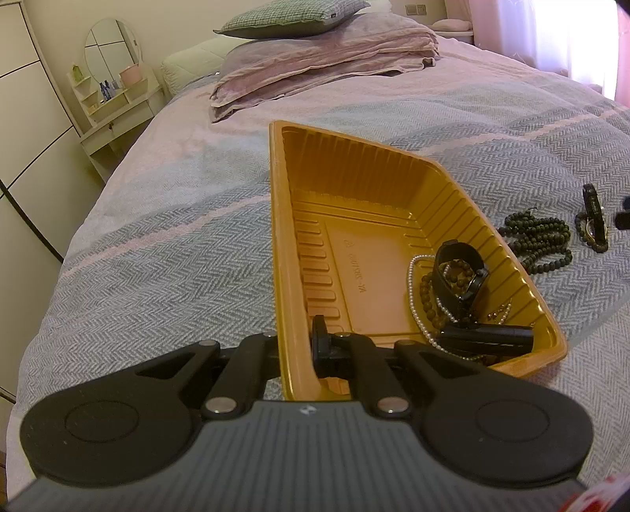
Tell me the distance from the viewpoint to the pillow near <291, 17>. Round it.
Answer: about 65 cm
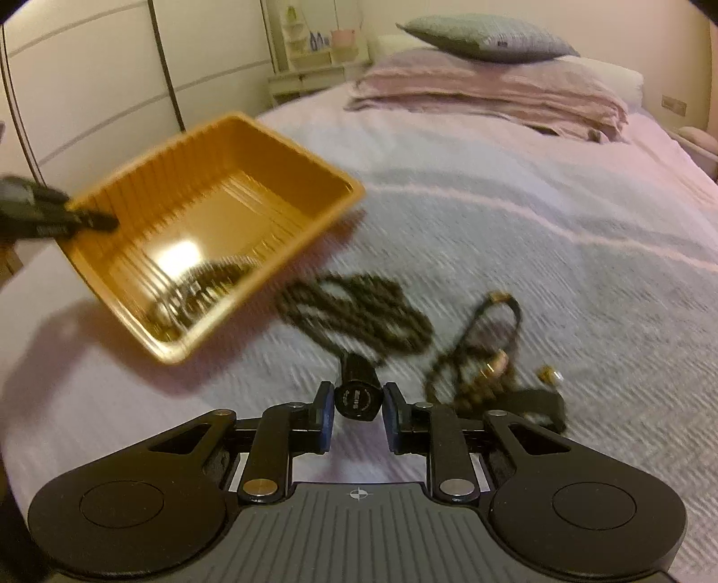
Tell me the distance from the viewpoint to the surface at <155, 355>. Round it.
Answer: about 20 cm
